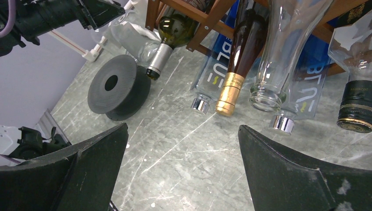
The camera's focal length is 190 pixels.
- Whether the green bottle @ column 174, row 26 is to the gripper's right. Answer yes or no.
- No
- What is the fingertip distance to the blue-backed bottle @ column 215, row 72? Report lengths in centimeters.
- Distance is 24.1 centimeters.
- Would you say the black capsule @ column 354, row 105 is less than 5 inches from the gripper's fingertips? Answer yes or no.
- No
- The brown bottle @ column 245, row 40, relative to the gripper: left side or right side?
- That's right.
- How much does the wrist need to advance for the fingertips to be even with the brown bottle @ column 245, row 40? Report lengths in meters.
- Something like 0.186 meters.
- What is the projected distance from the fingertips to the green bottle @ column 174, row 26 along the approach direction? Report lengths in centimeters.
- 26.6 centimeters in the pointing direction.
